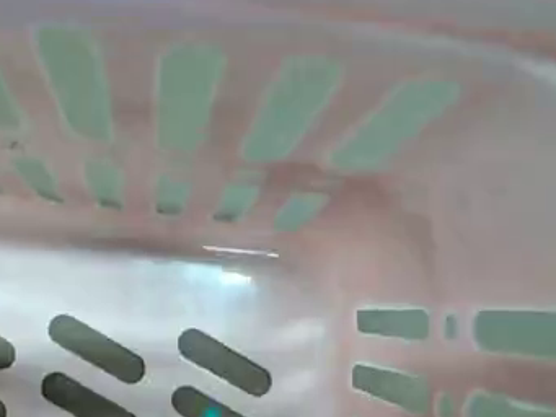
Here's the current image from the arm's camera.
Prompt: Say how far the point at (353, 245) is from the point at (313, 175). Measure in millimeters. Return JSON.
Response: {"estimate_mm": 45}

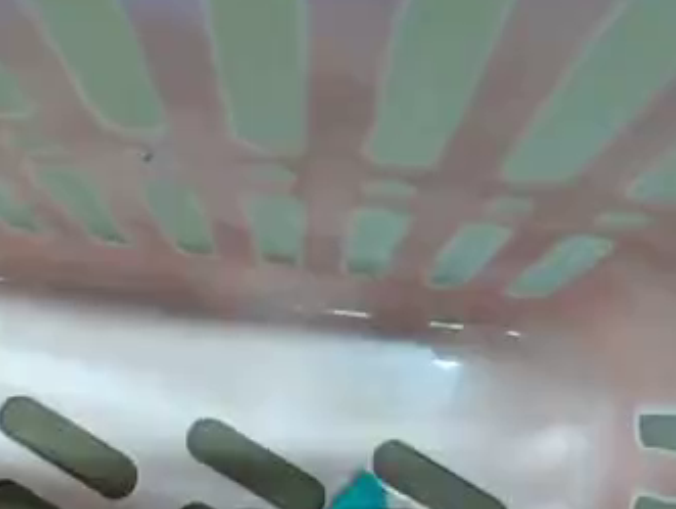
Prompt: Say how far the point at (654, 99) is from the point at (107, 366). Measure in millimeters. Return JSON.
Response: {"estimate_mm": 136}

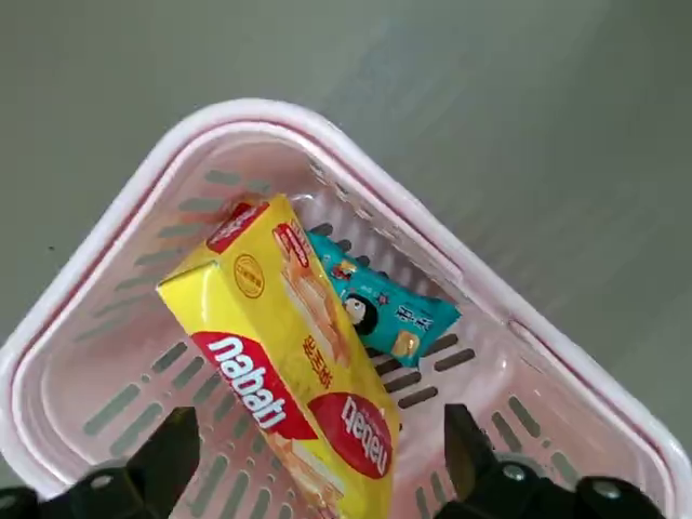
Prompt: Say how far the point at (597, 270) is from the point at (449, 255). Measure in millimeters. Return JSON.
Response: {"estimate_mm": 215}

